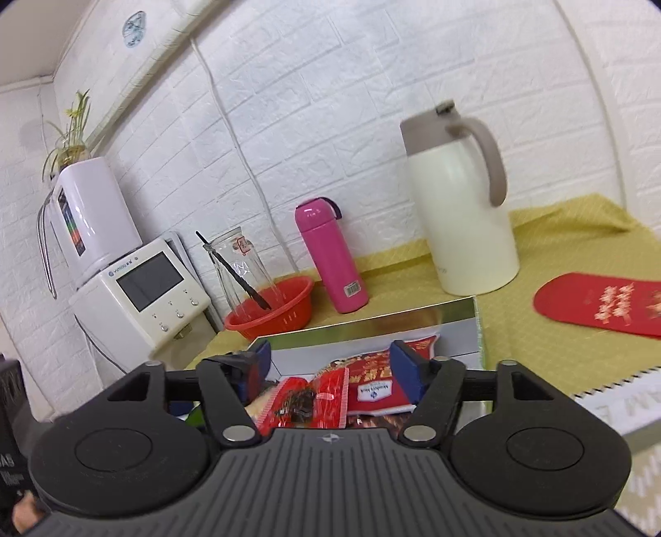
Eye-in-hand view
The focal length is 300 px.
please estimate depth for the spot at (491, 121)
401 millimetres

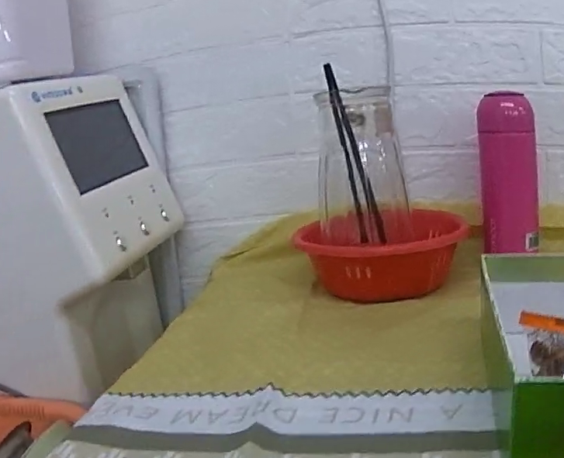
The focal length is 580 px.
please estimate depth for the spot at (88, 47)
738 millimetres

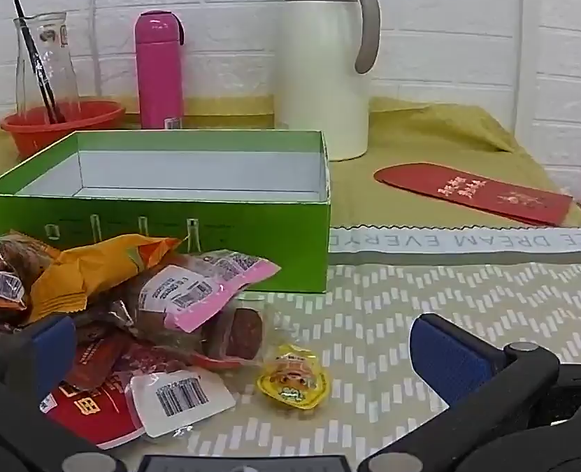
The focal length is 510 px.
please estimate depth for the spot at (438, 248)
438 millimetres

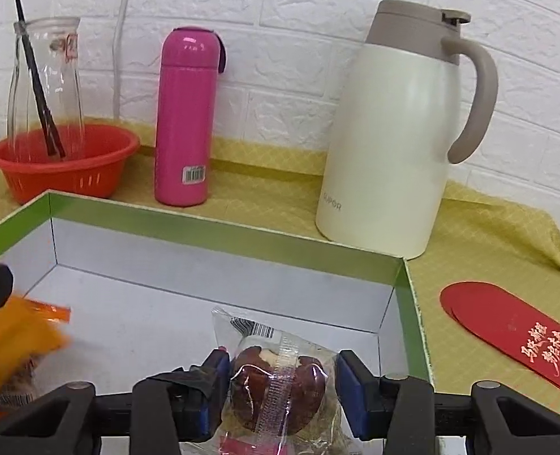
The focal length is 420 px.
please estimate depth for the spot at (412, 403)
80 millimetres

